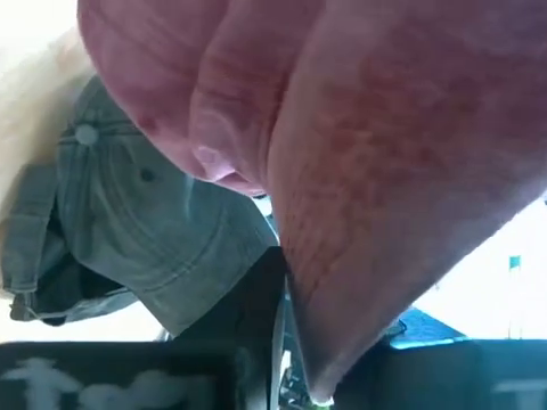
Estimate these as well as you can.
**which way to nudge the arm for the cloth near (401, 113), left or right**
right

